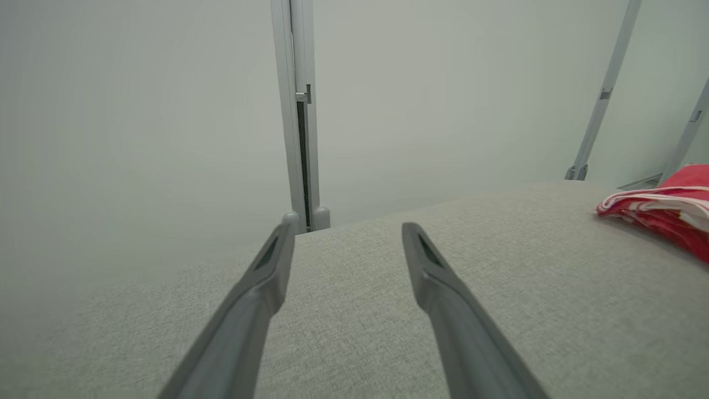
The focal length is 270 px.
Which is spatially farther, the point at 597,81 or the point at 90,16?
the point at 597,81

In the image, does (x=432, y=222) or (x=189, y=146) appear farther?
(x=189, y=146)

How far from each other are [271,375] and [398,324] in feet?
0.288

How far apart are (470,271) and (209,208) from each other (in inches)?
20.28

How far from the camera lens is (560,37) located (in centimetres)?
72.7

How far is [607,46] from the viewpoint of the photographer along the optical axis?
807 millimetres

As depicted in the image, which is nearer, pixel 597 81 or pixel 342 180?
pixel 342 180

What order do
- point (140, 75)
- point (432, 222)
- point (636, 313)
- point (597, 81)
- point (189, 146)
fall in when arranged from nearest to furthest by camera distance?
1. point (636, 313)
2. point (432, 222)
3. point (140, 75)
4. point (189, 146)
5. point (597, 81)

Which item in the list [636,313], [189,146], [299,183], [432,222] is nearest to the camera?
[636,313]

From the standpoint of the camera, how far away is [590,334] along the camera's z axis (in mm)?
183

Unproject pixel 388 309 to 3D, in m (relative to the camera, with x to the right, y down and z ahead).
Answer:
(0.022, 0.074, 0.201)

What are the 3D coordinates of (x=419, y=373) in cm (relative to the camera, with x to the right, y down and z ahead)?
(3.6, 9.6, 15.8)

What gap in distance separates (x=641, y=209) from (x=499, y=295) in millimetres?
229

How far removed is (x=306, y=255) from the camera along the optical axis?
10.69 inches

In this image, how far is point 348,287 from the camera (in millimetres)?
225

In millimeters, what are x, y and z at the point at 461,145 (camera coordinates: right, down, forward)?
(288, -182, 751)

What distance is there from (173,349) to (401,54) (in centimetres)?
62.8

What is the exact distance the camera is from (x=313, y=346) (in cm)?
17.4

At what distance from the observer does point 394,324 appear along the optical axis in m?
0.189

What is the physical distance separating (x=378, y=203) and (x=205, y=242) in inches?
16.55

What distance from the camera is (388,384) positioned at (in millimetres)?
152

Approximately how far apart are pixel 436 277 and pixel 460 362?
24 millimetres

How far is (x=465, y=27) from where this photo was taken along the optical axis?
609 mm
